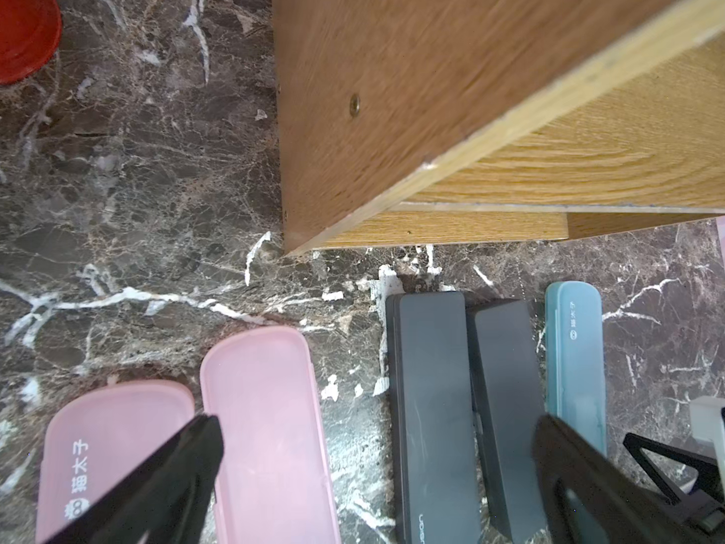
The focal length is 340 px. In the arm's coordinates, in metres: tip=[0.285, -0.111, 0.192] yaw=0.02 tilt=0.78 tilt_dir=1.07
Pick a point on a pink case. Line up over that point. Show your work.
Pink case: at (258, 385)
Going straight down, the gripper lands at: (275, 359)
Offset right in the image ≈ -0.010 m
Offset up in the image ≈ -0.015 m
Image right, in the arm's axes = (cos(yaw), sin(yaw)) = (cos(0.02), sin(0.02)) = (1.000, 0.020)
Image up, in the arm's axes = (-sin(yaw), cos(yaw)) = (-0.020, 1.000)
Move = offset right · image right + offset up · image up = -0.010 · (1.000, 0.020) + (-0.015) · (-0.020, 1.000) = (-0.010, -0.015) m
Target = tip + move = (0.285, -0.111) + (-0.010, -0.015) = (0.275, -0.126) m
Distance to move = √((-0.010)² + (-0.015)²) = 0.018 m
Already lined up (within 0.02 m)? 0.018 < 0.02, so yes
